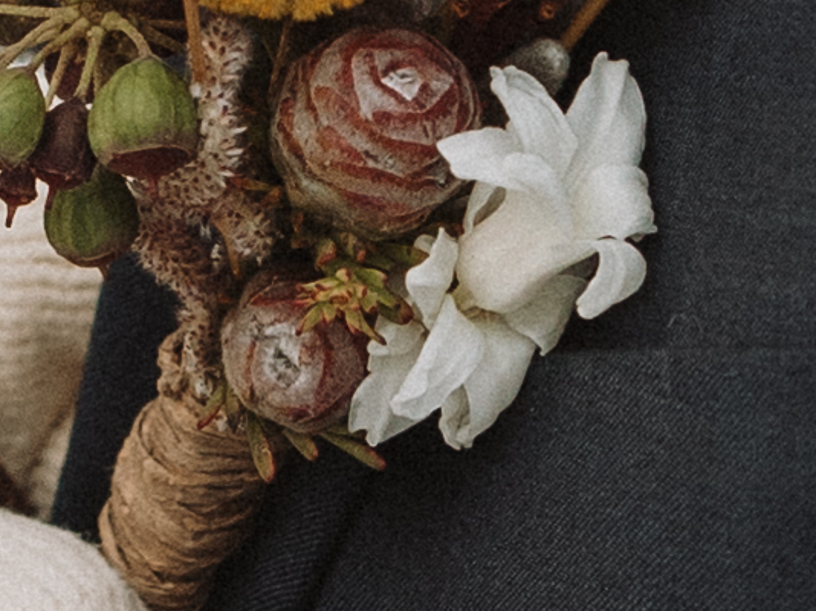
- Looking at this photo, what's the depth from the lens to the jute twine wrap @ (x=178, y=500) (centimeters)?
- The jute twine wrap @ (x=178, y=500) is at a depth of 32.6 cm.
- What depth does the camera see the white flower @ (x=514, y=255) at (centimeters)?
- Measured from the camera, the white flower @ (x=514, y=255) is 28.3 cm away.
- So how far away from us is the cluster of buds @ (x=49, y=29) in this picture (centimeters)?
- The cluster of buds @ (x=49, y=29) is at a depth of 27.1 cm.
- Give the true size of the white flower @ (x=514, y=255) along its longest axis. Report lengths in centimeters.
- The physical length of the white flower @ (x=514, y=255) comes to roughly 5.4 cm.
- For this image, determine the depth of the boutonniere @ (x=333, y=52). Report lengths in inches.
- The z-distance from the camera to the boutonniere @ (x=333, y=52) is 10.8 in.
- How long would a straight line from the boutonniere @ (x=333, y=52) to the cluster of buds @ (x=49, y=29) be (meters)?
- A straight line from the boutonniere @ (x=333, y=52) to the cluster of buds @ (x=49, y=29) would be 0.033 m long.
